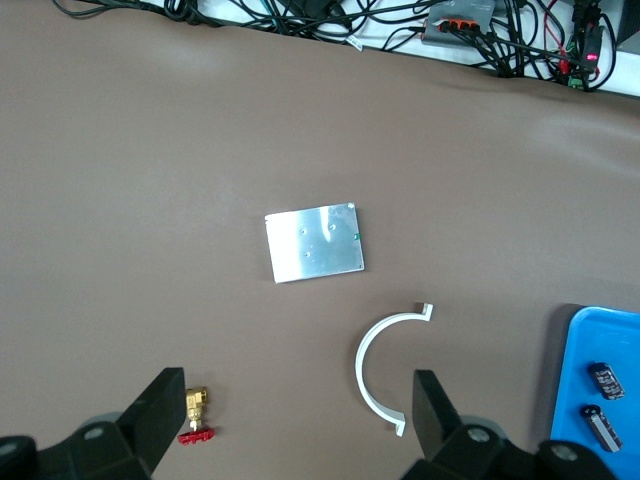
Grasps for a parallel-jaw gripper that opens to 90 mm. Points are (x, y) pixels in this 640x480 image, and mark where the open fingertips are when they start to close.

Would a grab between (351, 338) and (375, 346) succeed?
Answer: Yes

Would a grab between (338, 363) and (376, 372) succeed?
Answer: Yes

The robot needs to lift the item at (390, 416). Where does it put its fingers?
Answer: [[349, 352], [369, 356]]

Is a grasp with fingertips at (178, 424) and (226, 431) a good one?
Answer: Yes

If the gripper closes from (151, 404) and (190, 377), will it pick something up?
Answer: No

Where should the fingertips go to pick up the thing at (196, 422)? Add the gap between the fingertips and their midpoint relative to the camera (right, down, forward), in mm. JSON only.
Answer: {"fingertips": [[188, 411], [209, 413]], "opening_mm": 32, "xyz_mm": [-188, 254, 581]}

